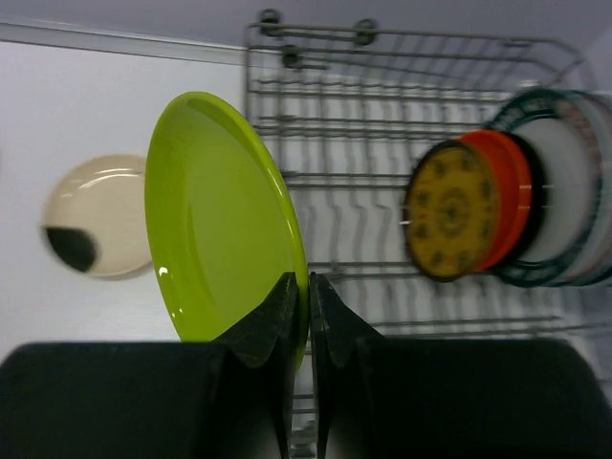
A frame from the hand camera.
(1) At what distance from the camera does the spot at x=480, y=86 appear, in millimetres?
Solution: Maybe 551 millimetres.
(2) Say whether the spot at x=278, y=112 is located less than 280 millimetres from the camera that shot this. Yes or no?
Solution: no
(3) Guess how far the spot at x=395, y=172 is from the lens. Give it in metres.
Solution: Its depth is about 0.491 metres.
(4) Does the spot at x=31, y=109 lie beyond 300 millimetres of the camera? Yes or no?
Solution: yes
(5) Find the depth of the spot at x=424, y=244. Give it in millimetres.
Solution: Maybe 434 millimetres.
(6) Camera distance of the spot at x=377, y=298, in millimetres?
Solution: Estimated at 431 millimetres.
